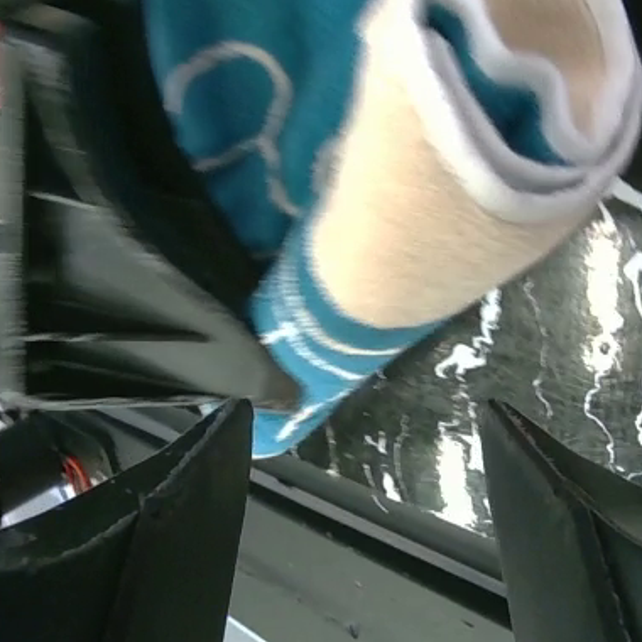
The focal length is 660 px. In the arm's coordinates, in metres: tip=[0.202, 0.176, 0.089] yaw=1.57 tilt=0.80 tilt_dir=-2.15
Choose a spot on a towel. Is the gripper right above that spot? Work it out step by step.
Towel: pixel (406, 97)
Where the gripper would land: (541, 300)
Offset right in the image ≈ 0.010 m, ignoring height (the point only appears left of the landing spot because of the viewpoint)
Offset up in the image ≈ 0.068 m
Image right, in the arm's axes = (cos(yaw), sin(yaw)) = (cos(1.57), sin(1.57)) = (0.001, 1.000)
Image up, in the arm's axes = (-sin(yaw), cos(yaw)) = (-1.000, 0.001)
Move = offset right × image right + offset up × image up = 0.010 × (0.001, 1.000) + 0.068 × (-1.000, 0.001) = (-0.068, 0.010) m
Target = tip + move = (0.202, 0.176) + (-0.068, 0.010) = (0.134, 0.186) m
Length of the move = √((-0.068)² + 0.010²) = 0.069 m
Lined up (within 0.02 m)? 0.069 ≥ 0.02, so no
